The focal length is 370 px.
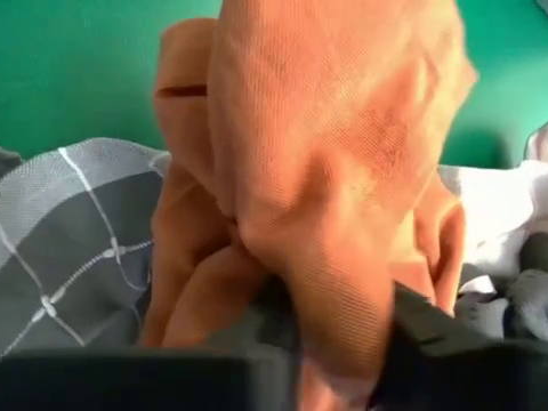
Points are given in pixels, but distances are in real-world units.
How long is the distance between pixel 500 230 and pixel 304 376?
0.241m

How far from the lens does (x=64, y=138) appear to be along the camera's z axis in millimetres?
171

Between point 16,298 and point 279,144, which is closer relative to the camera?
point 279,144

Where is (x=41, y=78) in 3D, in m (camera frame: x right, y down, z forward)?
(-0.102, -0.056, 0.164)

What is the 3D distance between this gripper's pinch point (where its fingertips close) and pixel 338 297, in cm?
3.6

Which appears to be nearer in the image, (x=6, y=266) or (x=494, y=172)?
(x=6, y=266)

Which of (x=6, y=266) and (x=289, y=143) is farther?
(x=6, y=266)

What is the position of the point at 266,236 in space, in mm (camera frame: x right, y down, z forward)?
(-2, 7, 80)

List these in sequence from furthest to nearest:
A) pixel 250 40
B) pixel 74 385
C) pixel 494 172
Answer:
pixel 494 172
pixel 250 40
pixel 74 385

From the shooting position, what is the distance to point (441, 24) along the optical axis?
87 millimetres

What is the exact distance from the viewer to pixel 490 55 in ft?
1.001

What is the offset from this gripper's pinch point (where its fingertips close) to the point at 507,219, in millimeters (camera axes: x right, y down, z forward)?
(155, -9, 151)

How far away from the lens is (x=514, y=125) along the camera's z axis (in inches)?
13.09

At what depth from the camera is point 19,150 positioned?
0.163 metres

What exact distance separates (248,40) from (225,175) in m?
0.029

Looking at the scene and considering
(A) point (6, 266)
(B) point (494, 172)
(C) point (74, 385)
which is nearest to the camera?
(C) point (74, 385)

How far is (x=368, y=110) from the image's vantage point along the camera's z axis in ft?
0.271

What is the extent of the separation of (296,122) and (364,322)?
4.3 cm

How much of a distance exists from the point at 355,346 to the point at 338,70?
0.058 meters

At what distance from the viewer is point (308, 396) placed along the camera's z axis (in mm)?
82

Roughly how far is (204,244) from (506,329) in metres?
0.212

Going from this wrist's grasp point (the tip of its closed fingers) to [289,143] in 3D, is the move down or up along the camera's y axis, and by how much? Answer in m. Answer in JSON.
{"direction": "up", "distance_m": 0.032}

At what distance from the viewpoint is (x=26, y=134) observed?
0.164m

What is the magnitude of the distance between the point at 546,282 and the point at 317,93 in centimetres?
24.2

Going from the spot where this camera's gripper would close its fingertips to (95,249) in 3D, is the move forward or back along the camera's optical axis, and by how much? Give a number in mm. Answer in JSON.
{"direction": "forward", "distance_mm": 49}

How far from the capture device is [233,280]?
0.090 meters

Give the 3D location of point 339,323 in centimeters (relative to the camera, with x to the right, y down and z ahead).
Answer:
(1.3, 2.4, 7.3)
